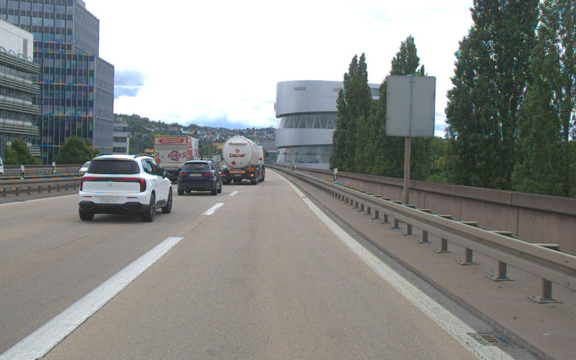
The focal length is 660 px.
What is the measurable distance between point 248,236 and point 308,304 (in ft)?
22.7

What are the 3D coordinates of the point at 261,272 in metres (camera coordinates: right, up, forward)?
(-0.38, -1.25, 9.39)

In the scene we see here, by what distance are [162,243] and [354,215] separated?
309 inches

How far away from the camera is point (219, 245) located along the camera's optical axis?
40.8 ft

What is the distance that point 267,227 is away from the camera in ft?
53.0

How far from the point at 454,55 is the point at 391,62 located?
28.6 meters

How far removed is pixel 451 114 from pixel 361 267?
123 feet

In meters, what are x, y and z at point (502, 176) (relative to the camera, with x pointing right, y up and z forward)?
(14.01, 0.22, 43.67)

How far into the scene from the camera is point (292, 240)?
1348 centimetres

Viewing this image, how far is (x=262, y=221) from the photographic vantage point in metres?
17.5

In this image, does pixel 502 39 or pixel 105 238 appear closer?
pixel 105 238

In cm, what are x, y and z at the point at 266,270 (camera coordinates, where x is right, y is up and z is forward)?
(-32, -124, 961)

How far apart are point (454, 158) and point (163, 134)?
2091 centimetres

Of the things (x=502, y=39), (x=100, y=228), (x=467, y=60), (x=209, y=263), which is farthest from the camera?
(x=467, y=60)

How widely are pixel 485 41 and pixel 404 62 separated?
2971 cm

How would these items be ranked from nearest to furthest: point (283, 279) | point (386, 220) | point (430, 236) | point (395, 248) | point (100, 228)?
point (283, 279)
point (395, 248)
point (430, 236)
point (100, 228)
point (386, 220)

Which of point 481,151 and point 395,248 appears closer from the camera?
point 395,248

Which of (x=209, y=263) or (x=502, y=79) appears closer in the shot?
(x=209, y=263)

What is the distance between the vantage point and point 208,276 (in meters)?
9.02

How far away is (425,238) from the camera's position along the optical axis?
1282cm

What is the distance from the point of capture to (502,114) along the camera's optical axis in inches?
1734

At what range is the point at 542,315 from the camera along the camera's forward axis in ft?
21.9

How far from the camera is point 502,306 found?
7.15 metres
